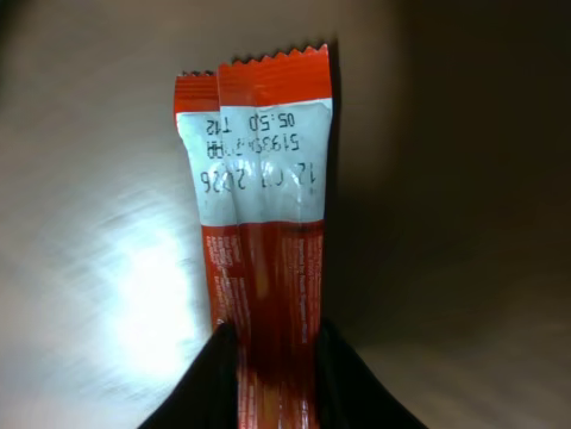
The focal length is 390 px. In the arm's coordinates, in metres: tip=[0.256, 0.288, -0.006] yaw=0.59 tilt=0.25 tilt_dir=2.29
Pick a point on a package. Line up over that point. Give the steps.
Package: pixel (252, 111)
Where the gripper would land: (265, 354)
Gap right in the picture ≈ -0.003 m
Gap up in the picture ≈ 0.057 m
Picture right, in the arm's axes = (cos(yaw), sin(yaw)) = (cos(0.59), sin(0.59)) = (0.831, 0.556)
Picture up, in the arm's axes = (-sin(yaw), cos(yaw)) = (-0.556, 0.831)
Move = gap right × picture right + gap up × picture up = -0.003 × (0.831, 0.556) + 0.057 × (-0.556, 0.831) = (-0.034, 0.046) m
Target = tip + move = (0.256, 0.288) + (-0.034, 0.046) = (0.222, 0.334) m
Distance to move = √((-0.034)² + 0.046²) = 0.057 m
Already lined up (within 0.02 m)? 0.057 ≥ 0.02, so no
